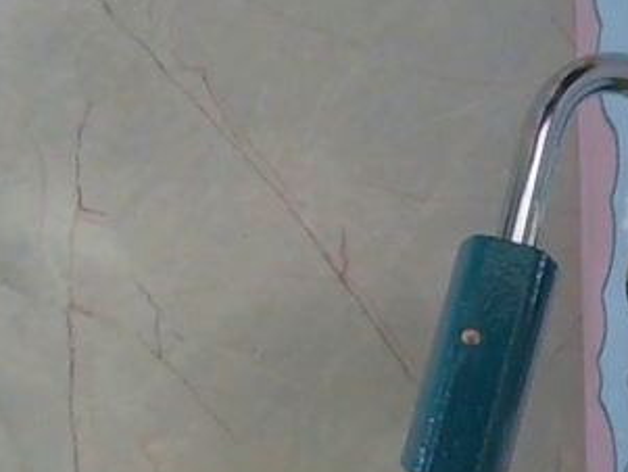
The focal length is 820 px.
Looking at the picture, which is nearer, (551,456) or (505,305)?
(505,305)

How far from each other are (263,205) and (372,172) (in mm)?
17

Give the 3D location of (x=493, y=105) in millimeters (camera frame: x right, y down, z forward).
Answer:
(29, -21, 130)

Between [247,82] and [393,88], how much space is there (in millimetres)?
23

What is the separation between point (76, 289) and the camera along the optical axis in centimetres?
12.4

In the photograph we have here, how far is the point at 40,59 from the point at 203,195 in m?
0.031

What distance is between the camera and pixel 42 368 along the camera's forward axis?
0.122 meters

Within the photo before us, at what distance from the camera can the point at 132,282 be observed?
4.88 inches

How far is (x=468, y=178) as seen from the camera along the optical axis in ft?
0.420

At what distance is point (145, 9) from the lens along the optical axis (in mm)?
131

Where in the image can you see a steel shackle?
(616, 128)

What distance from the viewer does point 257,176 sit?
0.127 m

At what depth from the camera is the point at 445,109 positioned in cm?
13.0

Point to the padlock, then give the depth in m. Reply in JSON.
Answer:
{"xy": [480, 362], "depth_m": 0.082}

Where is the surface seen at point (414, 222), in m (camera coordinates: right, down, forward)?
(0.016, -0.002, 0.127)

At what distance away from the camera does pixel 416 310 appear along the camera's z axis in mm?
125

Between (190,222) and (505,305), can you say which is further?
(190,222)

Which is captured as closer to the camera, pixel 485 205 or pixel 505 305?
pixel 505 305
